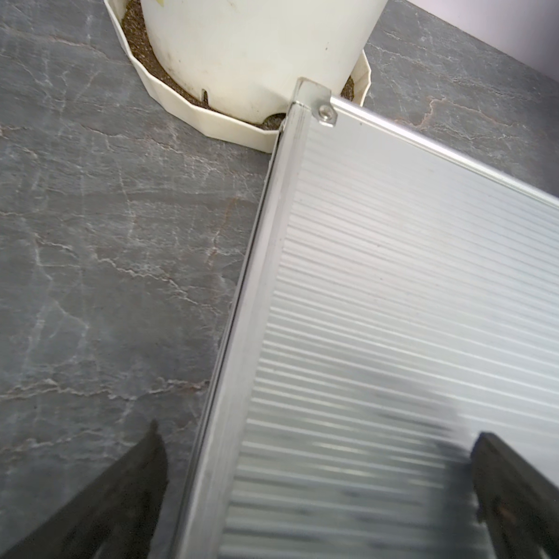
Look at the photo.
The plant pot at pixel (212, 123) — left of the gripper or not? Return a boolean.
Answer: True
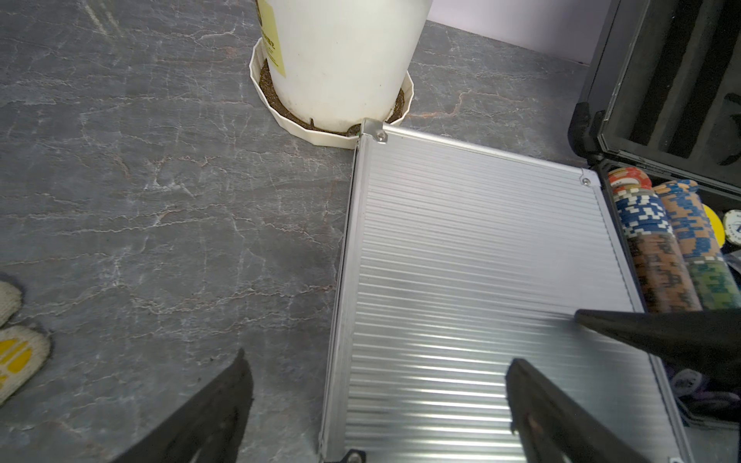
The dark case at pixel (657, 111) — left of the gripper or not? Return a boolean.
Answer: False
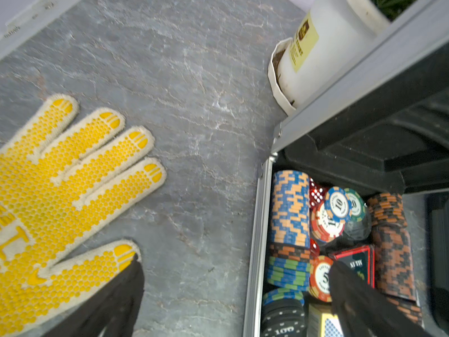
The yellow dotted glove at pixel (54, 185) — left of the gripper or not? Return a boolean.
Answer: True
